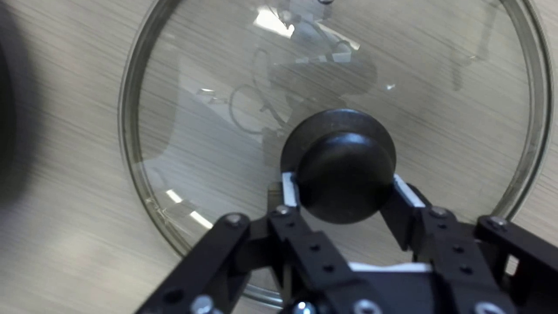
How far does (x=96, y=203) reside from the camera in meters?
0.223

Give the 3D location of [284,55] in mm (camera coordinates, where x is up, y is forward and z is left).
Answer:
(60, 185, -2)

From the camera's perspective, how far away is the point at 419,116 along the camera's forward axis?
194mm

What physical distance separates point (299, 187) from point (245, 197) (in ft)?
0.237

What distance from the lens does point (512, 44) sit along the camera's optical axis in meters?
0.178

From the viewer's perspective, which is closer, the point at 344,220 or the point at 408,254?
the point at 344,220

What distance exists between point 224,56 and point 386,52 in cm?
9.3

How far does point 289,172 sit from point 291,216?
4.4 cm

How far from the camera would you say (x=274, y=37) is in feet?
0.595

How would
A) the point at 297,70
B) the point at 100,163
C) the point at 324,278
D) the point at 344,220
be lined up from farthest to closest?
1. the point at 100,163
2. the point at 297,70
3. the point at 344,220
4. the point at 324,278

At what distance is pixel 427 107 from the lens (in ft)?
0.631

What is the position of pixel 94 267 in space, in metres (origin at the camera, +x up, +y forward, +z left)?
(-0.083, 0.242, 0.140)

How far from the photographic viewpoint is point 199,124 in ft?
0.658

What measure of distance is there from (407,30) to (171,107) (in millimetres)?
144

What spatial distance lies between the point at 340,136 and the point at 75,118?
167mm

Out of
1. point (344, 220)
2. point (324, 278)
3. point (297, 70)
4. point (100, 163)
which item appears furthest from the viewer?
point (100, 163)

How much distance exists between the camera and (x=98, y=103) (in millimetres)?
198

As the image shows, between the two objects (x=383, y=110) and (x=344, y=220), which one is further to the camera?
(x=383, y=110)

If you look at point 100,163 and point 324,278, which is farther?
point 100,163

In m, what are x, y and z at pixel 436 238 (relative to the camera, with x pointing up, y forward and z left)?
(-0.026, 0.102, -0.050)

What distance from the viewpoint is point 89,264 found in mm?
241

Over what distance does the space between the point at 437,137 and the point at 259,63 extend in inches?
4.68

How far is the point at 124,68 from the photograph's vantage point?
0.188 metres
